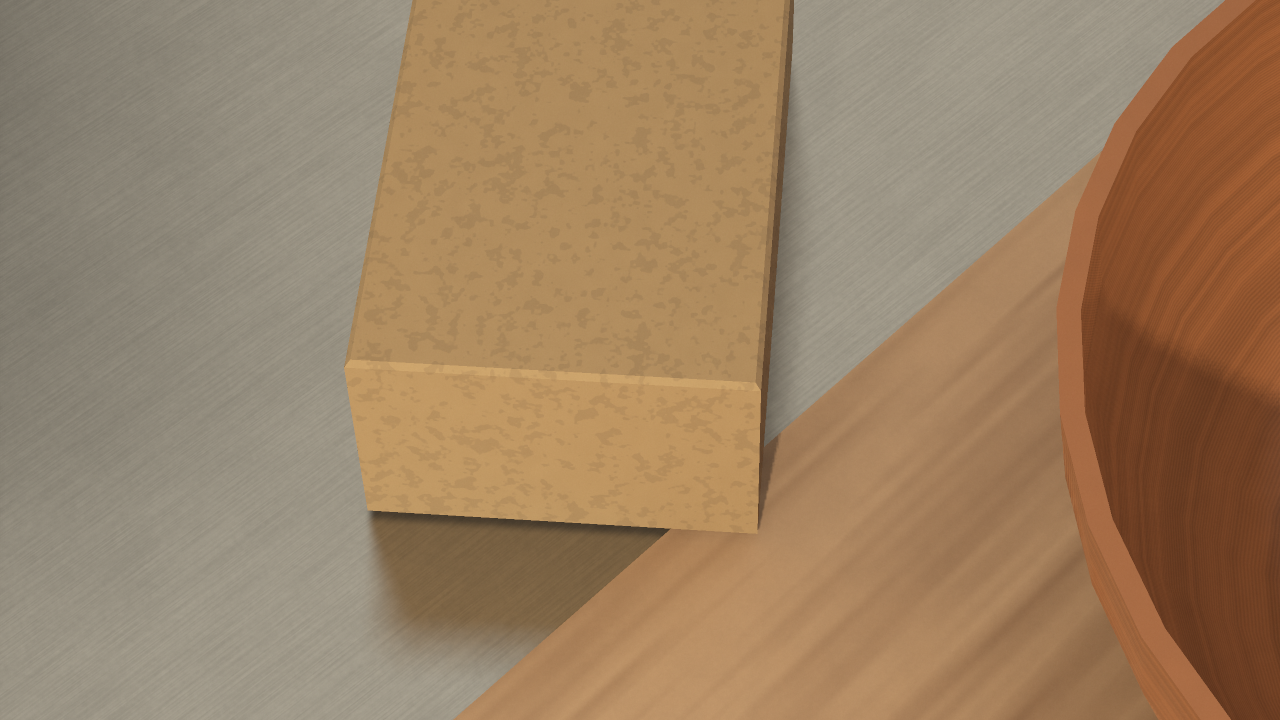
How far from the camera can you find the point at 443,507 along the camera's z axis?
0.410 m

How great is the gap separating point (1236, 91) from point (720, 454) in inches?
3.40

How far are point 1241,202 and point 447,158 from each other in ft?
0.367

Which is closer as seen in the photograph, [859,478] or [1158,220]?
[1158,220]

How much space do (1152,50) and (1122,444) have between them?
0.373ft

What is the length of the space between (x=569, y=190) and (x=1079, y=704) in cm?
10.1

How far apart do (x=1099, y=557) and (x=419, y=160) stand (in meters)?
0.124

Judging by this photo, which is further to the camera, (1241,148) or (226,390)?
(226,390)

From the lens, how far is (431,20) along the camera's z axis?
424 mm

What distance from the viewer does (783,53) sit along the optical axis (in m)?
0.419

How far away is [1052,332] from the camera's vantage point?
0.431 metres

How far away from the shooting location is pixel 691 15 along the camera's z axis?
0.424 m

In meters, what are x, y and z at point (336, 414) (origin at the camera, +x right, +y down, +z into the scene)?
(-0.045, 0.008, 0.425)

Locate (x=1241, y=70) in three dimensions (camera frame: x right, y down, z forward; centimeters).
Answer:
(8.2, -3.9, 39.0)

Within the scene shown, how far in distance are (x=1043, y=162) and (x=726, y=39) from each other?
6.2cm

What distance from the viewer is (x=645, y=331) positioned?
1.272 ft

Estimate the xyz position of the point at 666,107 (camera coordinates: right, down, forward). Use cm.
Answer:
(0.4, -3.6, 41.3)

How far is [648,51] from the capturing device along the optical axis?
419 millimetres

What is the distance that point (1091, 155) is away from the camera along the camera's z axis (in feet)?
1.487

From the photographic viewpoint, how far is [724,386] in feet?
1.254
